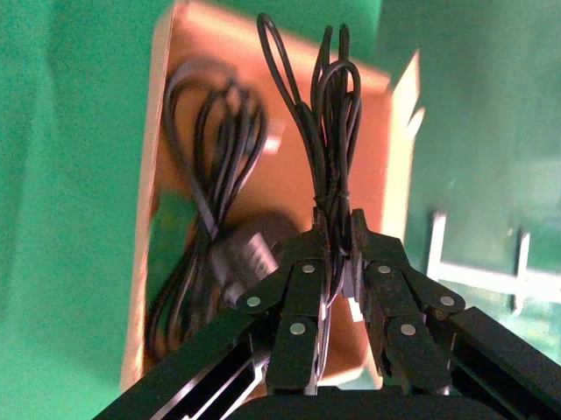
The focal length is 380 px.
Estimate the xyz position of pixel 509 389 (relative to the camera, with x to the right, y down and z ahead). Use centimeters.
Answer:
(4.9, 3.9, 7.7)

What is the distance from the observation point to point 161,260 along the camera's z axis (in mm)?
271

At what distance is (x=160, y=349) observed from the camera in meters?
0.270

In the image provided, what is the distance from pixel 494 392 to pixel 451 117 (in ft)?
1.891

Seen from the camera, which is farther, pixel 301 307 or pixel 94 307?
pixel 94 307

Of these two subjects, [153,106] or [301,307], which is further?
[153,106]

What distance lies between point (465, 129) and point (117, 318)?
57.8 centimetres

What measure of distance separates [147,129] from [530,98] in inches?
30.57

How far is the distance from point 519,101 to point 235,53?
652 millimetres

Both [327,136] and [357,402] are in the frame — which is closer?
[357,402]

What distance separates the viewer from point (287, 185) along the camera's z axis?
328mm

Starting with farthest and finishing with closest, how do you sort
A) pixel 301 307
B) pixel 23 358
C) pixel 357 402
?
1. pixel 23 358
2. pixel 301 307
3. pixel 357 402

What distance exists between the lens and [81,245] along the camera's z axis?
243 millimetres

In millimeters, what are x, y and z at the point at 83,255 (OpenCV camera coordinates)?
(-120, 28, 244)

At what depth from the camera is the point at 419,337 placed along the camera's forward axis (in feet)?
0.271

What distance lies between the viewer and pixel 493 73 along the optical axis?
2.071 ft

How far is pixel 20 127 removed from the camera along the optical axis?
0.224m

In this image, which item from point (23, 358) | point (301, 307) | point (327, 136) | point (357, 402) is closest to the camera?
point (357, 402)

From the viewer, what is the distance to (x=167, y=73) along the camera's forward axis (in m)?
0.259

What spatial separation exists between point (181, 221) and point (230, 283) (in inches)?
2.24

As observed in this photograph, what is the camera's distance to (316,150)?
5.55 inches

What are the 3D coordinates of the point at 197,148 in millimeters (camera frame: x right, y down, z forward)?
(-58, -43, 275)

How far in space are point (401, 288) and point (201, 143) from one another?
0.681 ft
